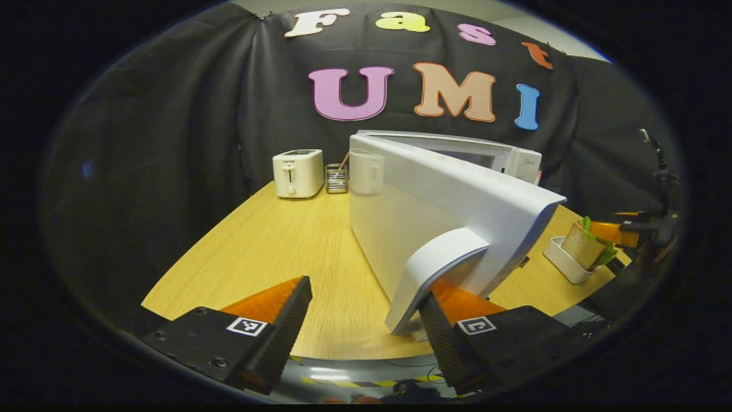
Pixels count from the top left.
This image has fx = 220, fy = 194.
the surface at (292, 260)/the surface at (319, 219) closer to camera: surface at (292, 260)
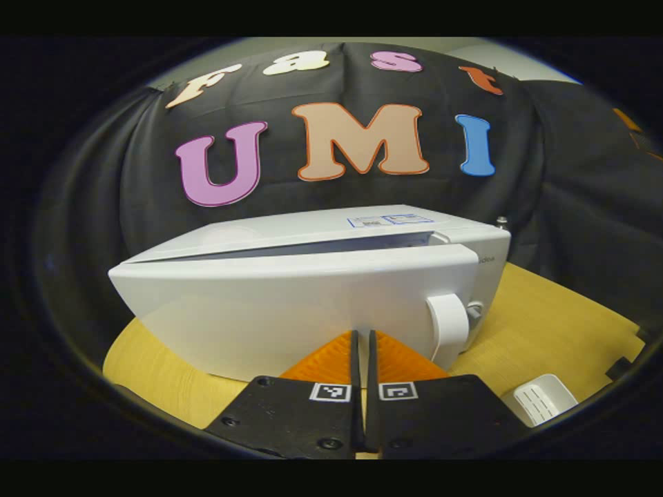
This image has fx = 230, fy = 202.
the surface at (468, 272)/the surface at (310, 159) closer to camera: surface at (468, 272)
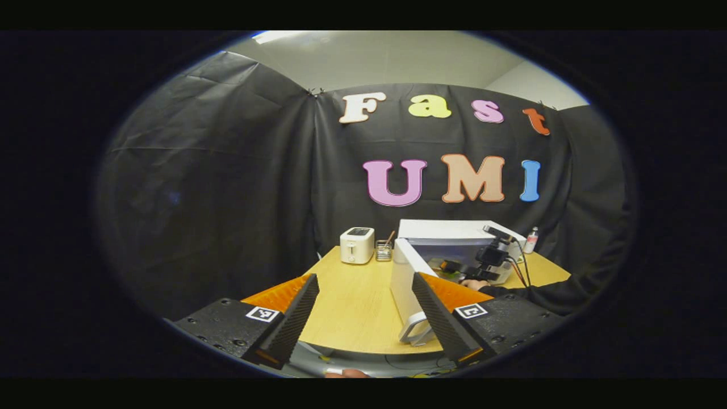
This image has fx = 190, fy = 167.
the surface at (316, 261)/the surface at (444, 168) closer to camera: surface at (444, 168)
